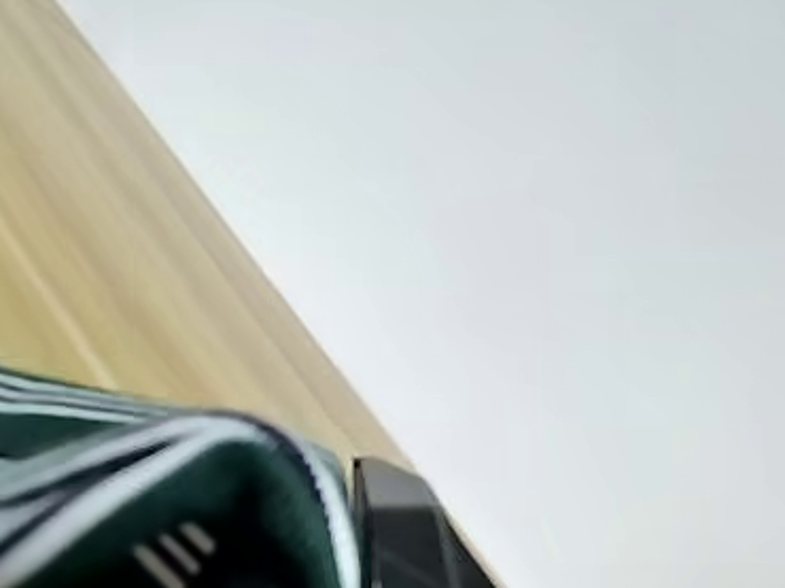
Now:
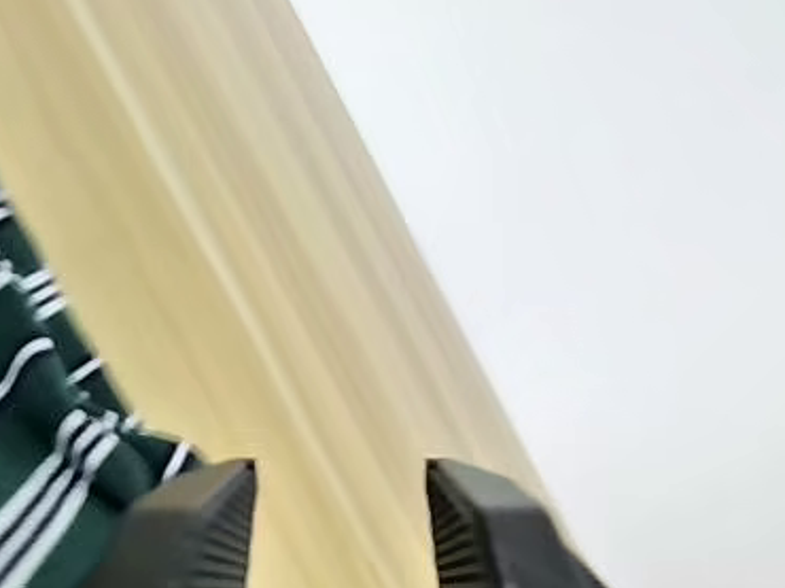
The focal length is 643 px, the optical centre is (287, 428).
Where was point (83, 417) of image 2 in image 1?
moved
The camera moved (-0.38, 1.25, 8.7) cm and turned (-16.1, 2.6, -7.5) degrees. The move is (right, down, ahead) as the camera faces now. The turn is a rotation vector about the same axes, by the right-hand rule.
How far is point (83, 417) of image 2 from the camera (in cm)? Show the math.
Same point in image 1: it moved, so can't triangulate
Depth by eye ≈ 19.7 cm
